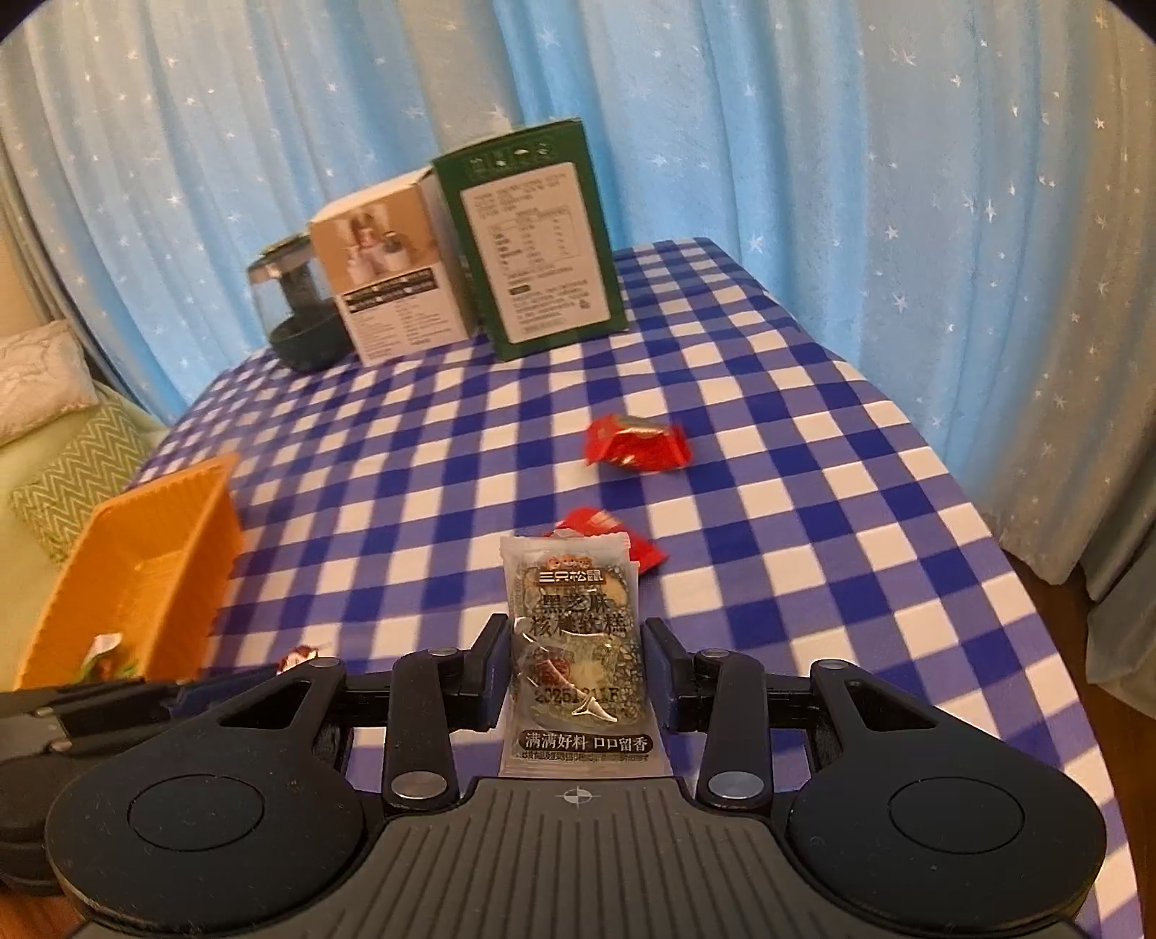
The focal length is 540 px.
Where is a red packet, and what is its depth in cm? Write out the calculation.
Position in the image: (640, 445)
Edges: (587, 436), (690, 452)
Size in the image = √((690 − 587)² + (452 − 436)²) = 104 px
Physical size ≈ 6.8 cm
Depth = focal length × physical size / size in the image = 540 × 6.8 / 104 = 35.3 cm
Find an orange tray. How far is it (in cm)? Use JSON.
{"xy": [150, 562], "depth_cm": 40.4}
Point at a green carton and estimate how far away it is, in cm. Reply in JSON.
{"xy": [524, 204], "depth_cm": 39.8}
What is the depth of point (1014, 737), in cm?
16.7
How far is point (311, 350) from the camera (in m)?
0.589
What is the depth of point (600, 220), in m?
0.415
